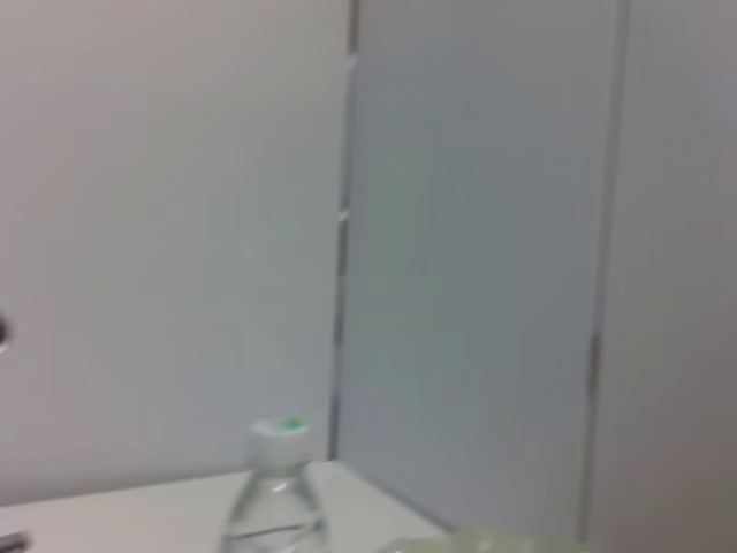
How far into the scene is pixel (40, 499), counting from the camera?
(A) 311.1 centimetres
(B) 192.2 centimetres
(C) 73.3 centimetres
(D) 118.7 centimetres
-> (C)
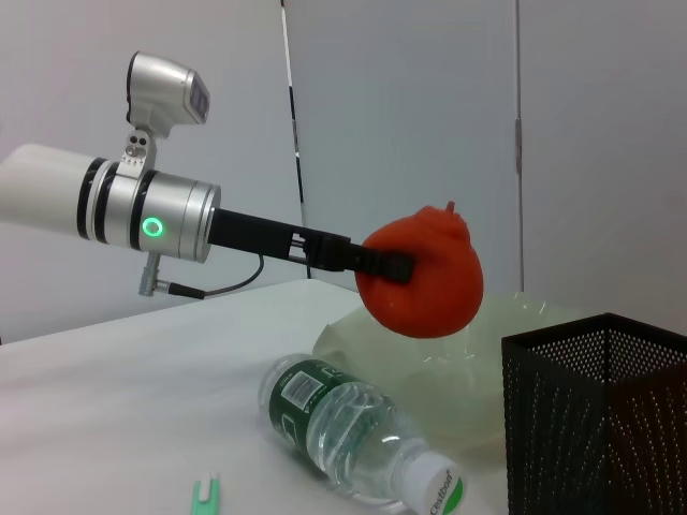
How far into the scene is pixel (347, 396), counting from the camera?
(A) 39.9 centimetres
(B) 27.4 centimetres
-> (A)
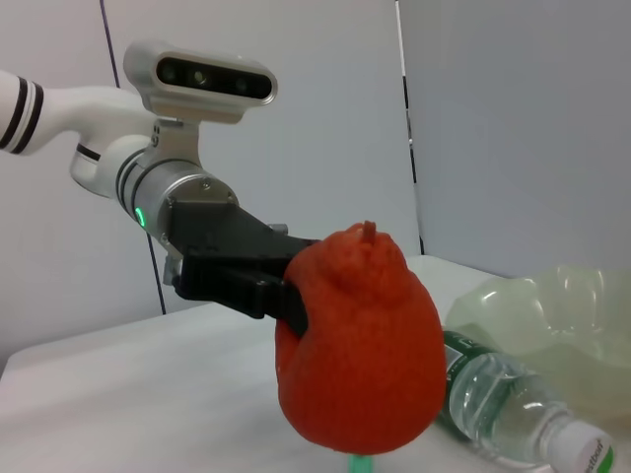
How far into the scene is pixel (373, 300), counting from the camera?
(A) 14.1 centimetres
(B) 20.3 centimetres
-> (B)
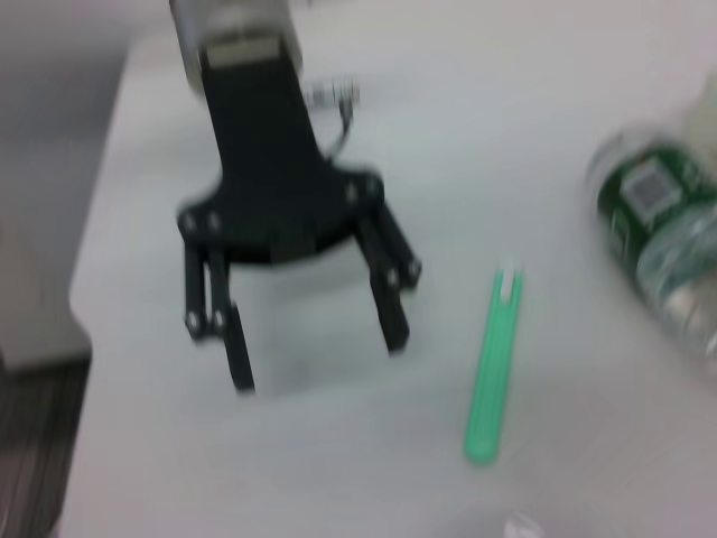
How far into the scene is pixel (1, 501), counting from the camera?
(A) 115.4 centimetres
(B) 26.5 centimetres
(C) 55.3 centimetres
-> (A)
